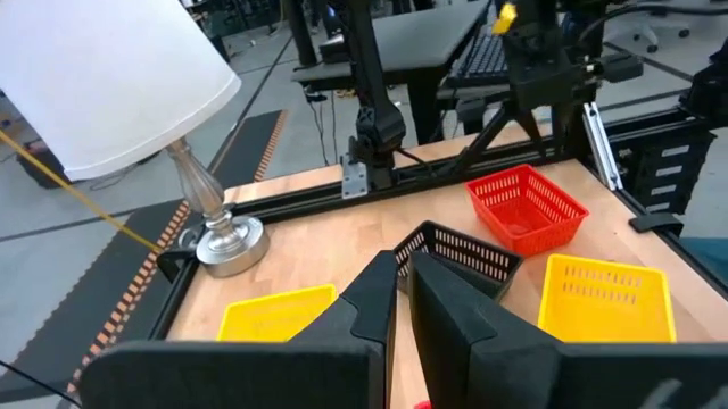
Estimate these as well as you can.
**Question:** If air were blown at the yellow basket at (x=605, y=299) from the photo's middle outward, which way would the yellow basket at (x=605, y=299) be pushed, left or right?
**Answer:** Right

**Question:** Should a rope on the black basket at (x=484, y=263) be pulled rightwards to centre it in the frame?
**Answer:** No

